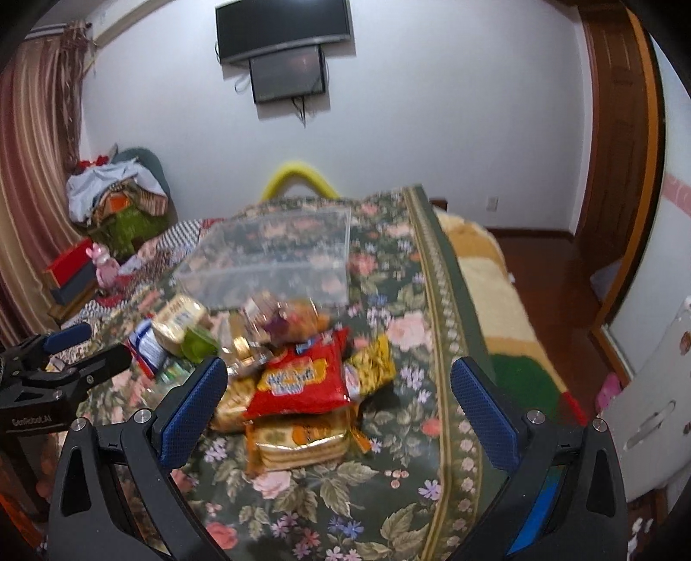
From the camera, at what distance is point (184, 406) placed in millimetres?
72

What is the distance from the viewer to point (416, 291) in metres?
0.344

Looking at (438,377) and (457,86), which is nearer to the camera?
(438,377)

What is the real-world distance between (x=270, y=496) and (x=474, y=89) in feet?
5.912

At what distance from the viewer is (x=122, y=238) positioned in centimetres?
119.8

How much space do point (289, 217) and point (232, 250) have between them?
5.60 inches

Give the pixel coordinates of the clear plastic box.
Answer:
[277,255]

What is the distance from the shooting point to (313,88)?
1.095 m

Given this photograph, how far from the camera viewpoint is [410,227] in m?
0.516

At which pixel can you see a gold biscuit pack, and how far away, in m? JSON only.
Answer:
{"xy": [302, 445], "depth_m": 0.174}

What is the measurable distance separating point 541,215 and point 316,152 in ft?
5.444

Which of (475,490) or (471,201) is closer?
(475,490)

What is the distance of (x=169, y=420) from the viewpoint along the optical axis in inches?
2.51

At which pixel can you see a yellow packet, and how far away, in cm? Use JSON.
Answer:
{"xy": [372, 358], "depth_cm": 22.9}

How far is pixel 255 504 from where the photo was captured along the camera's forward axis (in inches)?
5.65

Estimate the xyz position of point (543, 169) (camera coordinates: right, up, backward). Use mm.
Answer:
(1420, 807, -1305)

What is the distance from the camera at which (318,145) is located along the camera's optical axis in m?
1.361

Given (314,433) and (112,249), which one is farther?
(112,249)

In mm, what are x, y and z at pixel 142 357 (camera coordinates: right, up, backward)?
(-275, -101, -292)

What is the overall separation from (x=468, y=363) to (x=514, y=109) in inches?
71.94

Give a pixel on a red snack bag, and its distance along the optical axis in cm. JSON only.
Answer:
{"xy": [302, 380], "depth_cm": 20.7}
